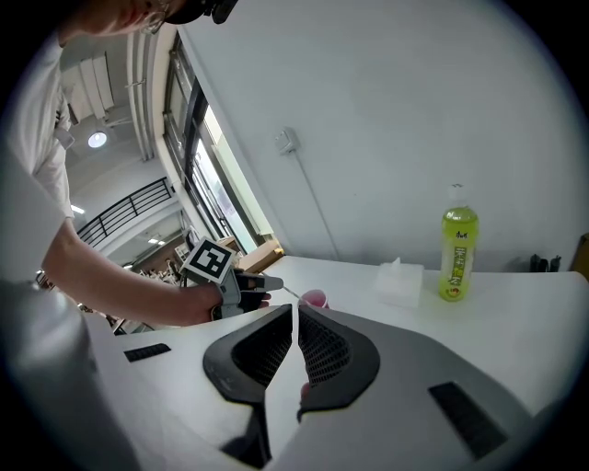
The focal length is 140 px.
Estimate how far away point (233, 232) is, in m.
2.251
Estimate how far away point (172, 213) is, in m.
3.752
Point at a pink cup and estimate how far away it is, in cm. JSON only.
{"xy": [316, 296], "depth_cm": 31.1}
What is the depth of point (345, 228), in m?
0.528
